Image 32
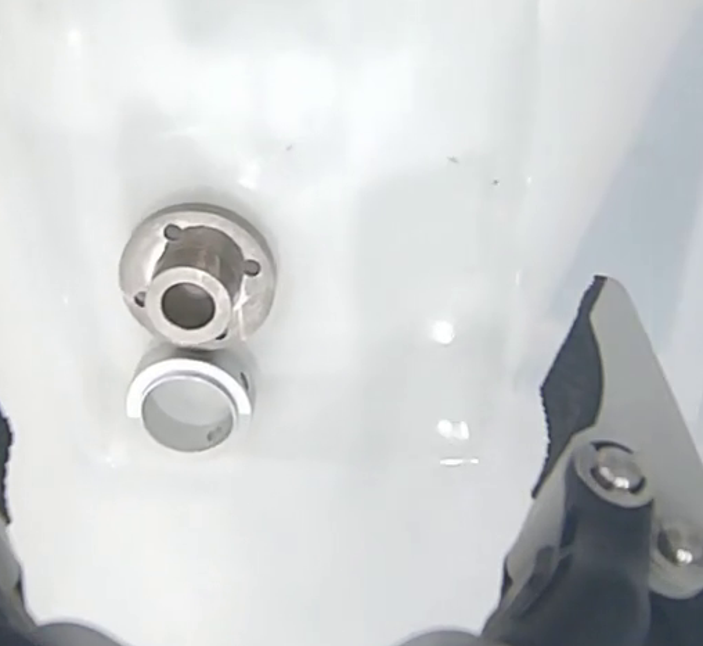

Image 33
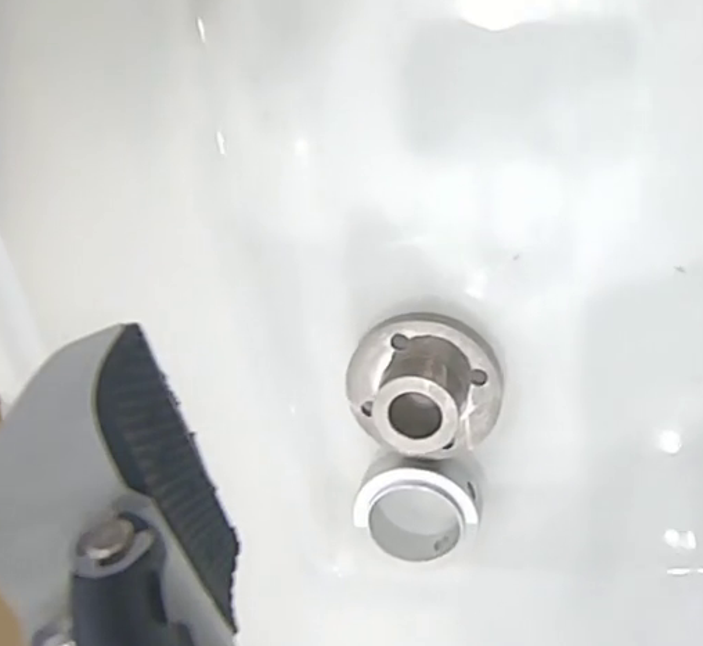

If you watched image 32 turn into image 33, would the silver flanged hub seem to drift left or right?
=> Right
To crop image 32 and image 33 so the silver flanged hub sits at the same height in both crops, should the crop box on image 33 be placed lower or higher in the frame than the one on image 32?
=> Lower
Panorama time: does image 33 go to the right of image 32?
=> No
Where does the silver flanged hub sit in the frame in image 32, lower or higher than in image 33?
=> Higher
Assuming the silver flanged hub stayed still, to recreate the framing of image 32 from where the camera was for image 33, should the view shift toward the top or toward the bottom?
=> Toward the bottom
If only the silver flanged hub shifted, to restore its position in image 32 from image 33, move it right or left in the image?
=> Left
